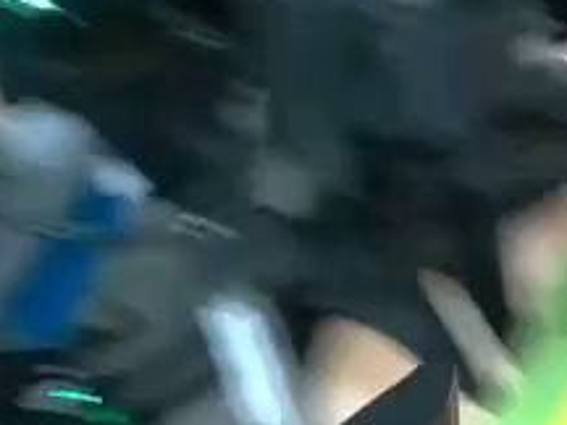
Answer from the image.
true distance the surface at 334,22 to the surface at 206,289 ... 9.8 cm
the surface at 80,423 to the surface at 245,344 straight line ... 21.8 cm
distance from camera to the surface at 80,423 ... 66.4 cm
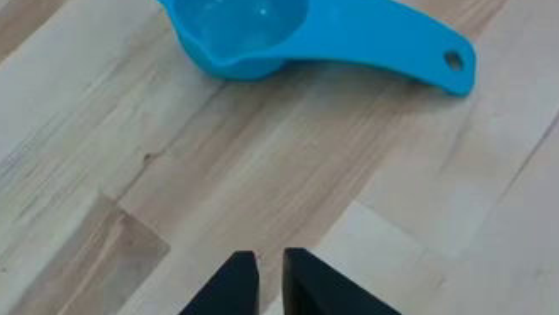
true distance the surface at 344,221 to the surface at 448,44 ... 8.7 cm
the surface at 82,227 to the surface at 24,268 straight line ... 2.8 cm
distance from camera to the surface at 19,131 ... 23.8 cm
